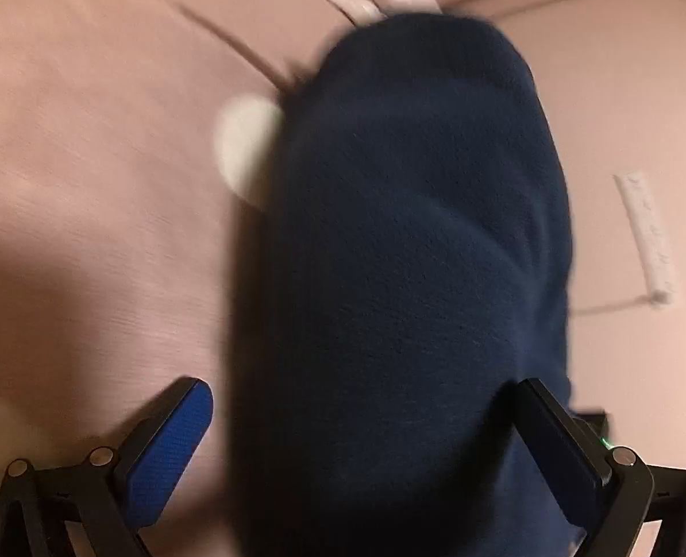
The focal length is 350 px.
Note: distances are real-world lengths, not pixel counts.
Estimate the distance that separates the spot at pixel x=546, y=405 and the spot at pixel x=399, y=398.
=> Just about 4.7 centimeters.
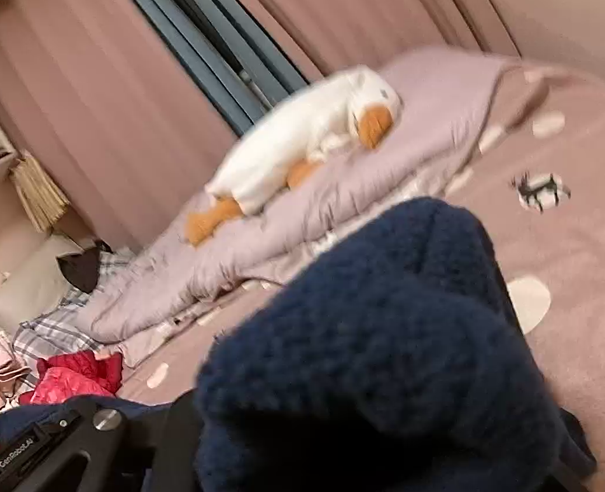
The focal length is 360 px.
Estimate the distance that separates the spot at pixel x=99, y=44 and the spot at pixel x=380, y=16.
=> Just about 122.8 centimeters.
